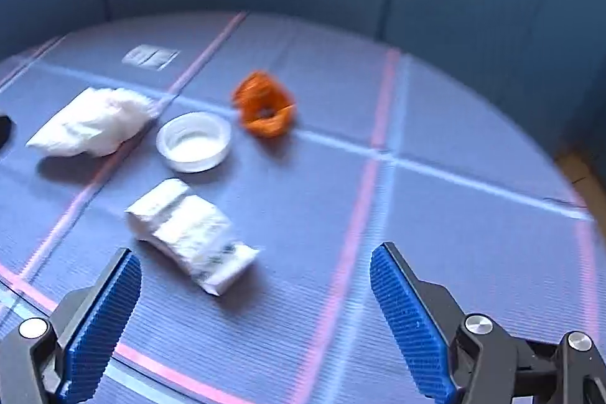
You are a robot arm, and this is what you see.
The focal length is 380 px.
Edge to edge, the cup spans 46 mm.
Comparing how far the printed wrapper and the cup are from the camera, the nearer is the printed wrapper.
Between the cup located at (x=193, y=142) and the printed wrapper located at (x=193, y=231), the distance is 73 mm.
